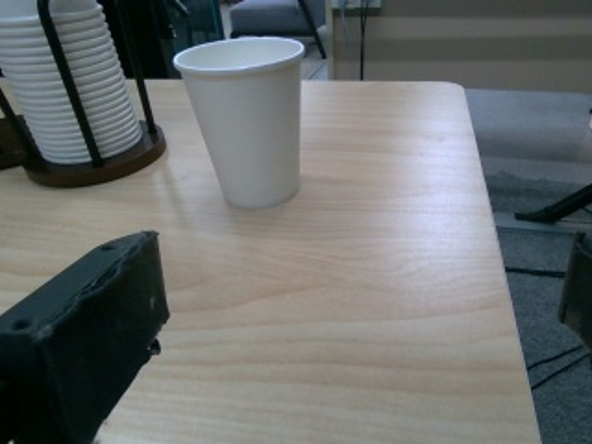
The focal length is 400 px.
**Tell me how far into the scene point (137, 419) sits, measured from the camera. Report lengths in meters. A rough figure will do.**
0.15

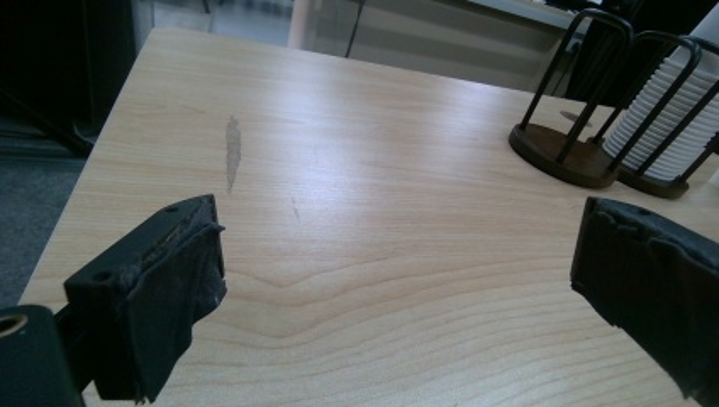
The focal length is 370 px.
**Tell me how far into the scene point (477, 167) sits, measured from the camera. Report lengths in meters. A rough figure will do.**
0.31

